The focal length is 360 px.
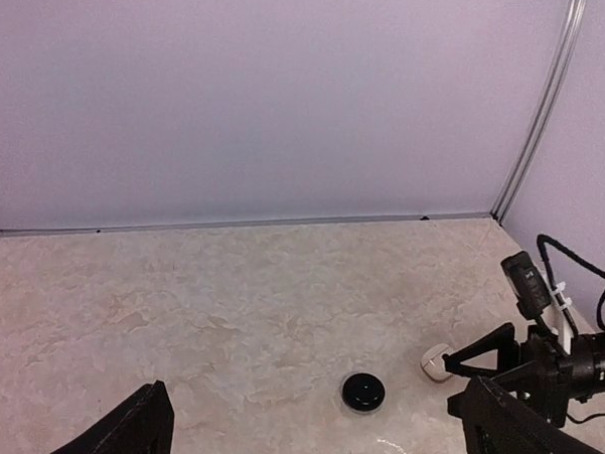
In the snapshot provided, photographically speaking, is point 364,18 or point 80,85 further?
point 364,18

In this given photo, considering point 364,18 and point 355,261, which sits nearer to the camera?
point 364,18

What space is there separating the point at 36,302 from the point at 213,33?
1.499 feet

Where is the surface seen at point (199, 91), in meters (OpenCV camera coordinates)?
(-0.154, -0.202, 0.491)

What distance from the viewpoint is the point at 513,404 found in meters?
0.070

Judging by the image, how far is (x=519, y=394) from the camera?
0.765 ft

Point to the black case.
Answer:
(362, 393)

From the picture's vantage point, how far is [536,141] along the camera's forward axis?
2.317ft

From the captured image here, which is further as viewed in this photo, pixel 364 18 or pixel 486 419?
pixel 364 18

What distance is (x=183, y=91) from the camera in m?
0.484

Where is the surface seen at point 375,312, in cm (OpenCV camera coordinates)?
(10.6, 12.4, 49.8)

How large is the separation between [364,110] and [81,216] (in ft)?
1.756

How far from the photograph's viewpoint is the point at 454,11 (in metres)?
0.500

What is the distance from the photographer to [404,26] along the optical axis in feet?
1.649

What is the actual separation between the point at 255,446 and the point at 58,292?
34.5 cm

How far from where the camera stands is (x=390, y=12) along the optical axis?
19.05 inches

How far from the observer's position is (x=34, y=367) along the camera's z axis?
12.75 inches

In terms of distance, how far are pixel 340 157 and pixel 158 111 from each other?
32.2 centimetres

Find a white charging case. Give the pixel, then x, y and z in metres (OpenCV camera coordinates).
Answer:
[436,362], at (0.170, 0.174, 0.410)
